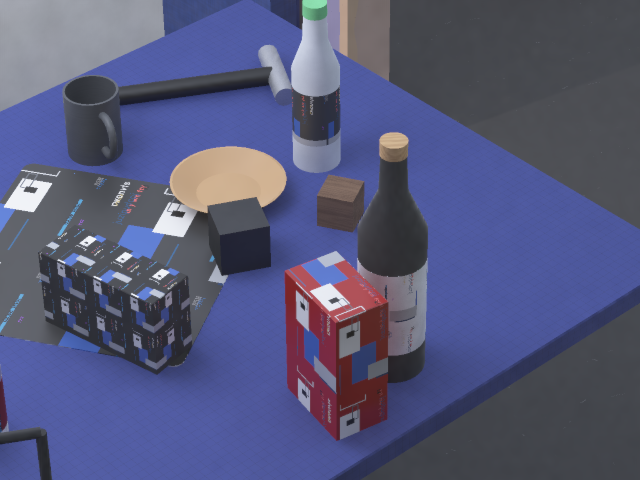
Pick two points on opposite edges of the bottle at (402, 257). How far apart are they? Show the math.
Real size ≈ 7.5 cm
Edge pixels: (357, 257), (427, 257)
Size in pixels = 427 - 357 = 70 px
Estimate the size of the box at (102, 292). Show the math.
Real size ≈ 18.9 cm
Edge pixels: (39, 262), (191, 334)
Size in pixels = √((191 - 39)² + (334 - 262)²) = 168 px
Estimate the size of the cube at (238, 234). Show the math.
Real size ≈ 8.6 cm
Edge pixels: (233, 201), (245, 271)
Size in pixels = √((245 - 233)² + (271 - 201)²) = 71 px
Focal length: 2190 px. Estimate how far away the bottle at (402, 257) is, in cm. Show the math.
Depth = focal length · real size / size in pixels = 2190 · 7.5 / 70 = 234.6 cm
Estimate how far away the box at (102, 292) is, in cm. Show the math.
Depth = focal length · real size / size in pixels = 2190 · 18.9 / 168 = 246.4 cm
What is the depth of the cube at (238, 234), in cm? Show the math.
Depth = focal length · real size / size in pixels = 2190 · 8.6 / 71 = 265.3 cm
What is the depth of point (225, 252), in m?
2.565
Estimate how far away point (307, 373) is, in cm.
236.3
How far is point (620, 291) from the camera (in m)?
2.556
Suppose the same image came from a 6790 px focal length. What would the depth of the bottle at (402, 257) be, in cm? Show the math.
Depth = focal length · real size / size in pixels = 6790 · 7.5 / 70 = 727.5 cm
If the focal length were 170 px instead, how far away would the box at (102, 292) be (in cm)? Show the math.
Depth = focal length · real size / size in pixels = 170 · 18.9 / 168 = 19.1 cm
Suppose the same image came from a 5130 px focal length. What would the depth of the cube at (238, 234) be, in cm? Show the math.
Depth = focal length · real size / size in pixels = 5130 · 8.6 / 71 = 621.4 cm
